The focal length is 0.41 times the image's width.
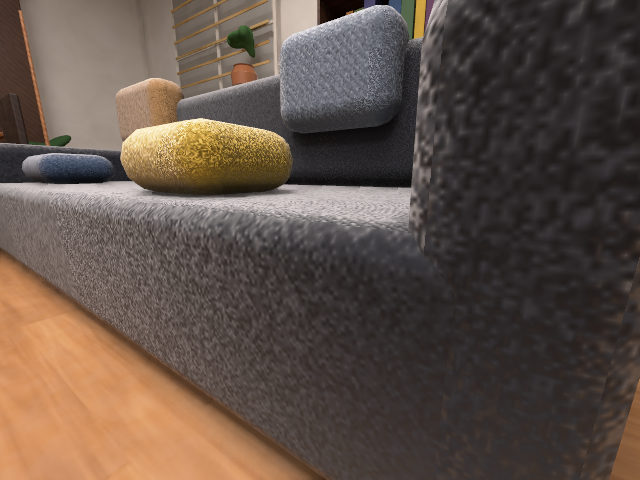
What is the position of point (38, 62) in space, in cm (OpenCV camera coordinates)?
(-287.1, -181.0, 286.5)

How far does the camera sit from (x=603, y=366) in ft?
0.641

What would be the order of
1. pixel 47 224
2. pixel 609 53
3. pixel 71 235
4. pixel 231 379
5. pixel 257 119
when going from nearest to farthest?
pixel 609 53, pixel 231 379, pixel 71 235, pixel 47 224, pixel 257 119

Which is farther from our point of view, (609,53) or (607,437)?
(607,437)

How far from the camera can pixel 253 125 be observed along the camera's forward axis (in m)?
1.356

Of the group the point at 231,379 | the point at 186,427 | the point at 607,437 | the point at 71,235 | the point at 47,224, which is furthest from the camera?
the point at 47,224

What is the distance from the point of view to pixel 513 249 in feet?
0.677

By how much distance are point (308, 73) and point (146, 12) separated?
3924mm

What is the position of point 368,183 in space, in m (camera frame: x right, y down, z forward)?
(0.193, -0.225, 1.118)

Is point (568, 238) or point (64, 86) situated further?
point (64, 86)

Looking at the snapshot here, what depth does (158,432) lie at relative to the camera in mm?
478

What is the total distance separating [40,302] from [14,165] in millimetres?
1184

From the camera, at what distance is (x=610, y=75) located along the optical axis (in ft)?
0.537

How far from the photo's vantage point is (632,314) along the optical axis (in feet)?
0.613

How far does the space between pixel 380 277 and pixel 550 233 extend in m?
0.134

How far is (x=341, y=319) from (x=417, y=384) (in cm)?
9.5

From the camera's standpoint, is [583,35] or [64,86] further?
[64,86]

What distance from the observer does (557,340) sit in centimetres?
20.2

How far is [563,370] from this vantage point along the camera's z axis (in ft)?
0.670

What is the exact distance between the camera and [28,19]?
9.093 ft

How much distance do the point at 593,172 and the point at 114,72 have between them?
4.622m

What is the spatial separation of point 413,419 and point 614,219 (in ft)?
0.776

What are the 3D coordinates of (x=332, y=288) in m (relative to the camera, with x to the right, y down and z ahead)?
(0.014, 0.053, 0.306)
